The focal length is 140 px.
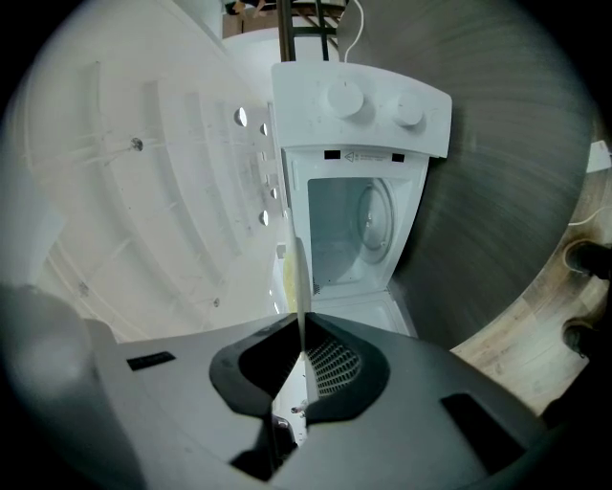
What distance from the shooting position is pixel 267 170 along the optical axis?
5.899 meters

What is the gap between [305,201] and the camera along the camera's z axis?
21.9 centimetres

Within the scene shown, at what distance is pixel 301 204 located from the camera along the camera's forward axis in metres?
0.221

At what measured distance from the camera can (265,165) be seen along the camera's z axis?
18.774ft

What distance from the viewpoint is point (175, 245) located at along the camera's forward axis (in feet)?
8.118

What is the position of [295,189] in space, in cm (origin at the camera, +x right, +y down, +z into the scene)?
(-1.6, -8.1, 20.7)

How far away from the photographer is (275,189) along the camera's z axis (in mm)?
6434

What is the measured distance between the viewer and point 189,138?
2555mm

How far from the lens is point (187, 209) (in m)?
2.835

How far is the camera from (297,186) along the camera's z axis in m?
0.204
